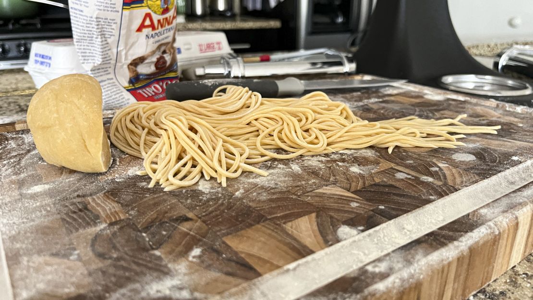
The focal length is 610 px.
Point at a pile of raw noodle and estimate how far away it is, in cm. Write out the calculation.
Location: (257, 133)
Opposite edges: (111, 139), (497, 128)
Size in pixels = √((497 - 111)² + (139 - 128)²) = 386 px
Real size ≈ 38.8 cm
Depth = focal length · real size / size in pixels = 610 · 38.8 / 386 = 61.3 cm
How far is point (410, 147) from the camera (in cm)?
61.3
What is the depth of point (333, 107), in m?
0.676
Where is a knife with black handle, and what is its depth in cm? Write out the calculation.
Location: (264, 87)
Opposite edges: (166, 90), (405, 81)
Size in pixels = √((405 - 166)² + (90 - 81)²) = 239 px
Real size ≈ 28.7 cm
Depth = focal length · real size / size in pixels = 610 · 28.7 / 239 = 73.3 cm
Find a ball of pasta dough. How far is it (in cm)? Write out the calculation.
Location: (70, 123)
Opposite edges: (56, 78), (85, 171)
Size in pixels = √((85 - 56)² + (171 - 78)²) = 97 px
Real size ≈ 8.5 cm
Depth = focal length · real size / size in pixels = 610 · 8.5 / 97 = 53.5 cm
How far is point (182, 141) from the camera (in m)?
0.561
